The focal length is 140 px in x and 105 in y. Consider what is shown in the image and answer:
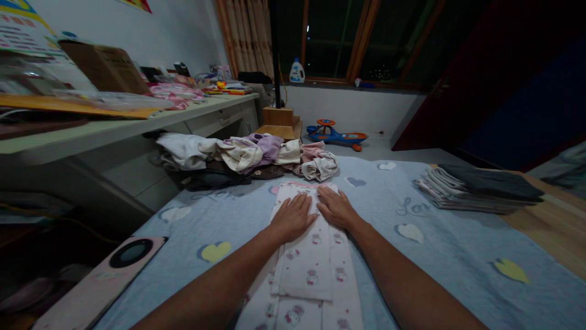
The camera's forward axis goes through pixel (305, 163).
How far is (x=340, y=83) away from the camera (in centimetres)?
180.4

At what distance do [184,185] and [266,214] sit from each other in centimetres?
30.4

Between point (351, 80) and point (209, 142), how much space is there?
80.67 inches

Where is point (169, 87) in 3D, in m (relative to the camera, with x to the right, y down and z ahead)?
(-0.592, -0.440, 0.620)

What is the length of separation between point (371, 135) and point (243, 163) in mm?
2294

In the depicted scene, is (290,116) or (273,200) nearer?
(273,200)

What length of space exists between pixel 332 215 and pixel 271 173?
0.903 ft

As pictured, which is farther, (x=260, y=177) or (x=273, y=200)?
(x=260, y=177)

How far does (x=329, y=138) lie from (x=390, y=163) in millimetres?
1388

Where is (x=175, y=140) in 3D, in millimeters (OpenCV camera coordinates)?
(-360, -81, 395)

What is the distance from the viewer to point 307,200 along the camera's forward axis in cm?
40.8

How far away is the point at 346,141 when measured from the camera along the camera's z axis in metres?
1.941

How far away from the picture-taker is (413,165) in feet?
2.027

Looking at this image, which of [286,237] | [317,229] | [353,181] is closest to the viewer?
[286,237]

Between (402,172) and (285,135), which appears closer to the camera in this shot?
(402,172)

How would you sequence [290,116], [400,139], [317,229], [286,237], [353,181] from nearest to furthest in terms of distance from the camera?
[286,237]
[317,229]
[353,181]
[290,116]
[400,139]

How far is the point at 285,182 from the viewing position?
505 millimetres

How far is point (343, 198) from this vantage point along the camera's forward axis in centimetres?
42.0

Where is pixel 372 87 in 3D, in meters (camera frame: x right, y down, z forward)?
(0.860, -1.287, 1.823)

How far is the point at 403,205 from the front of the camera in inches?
17.98

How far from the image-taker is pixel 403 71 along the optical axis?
181.6 centimetres

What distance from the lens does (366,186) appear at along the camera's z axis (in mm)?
524

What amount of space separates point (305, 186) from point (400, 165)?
1.466 ft
